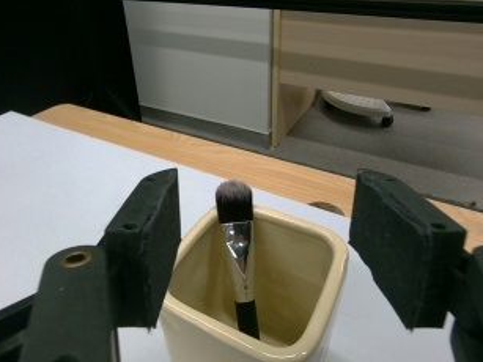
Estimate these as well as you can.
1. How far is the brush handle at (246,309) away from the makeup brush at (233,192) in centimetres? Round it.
7 cm
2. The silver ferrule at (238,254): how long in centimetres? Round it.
5 cm
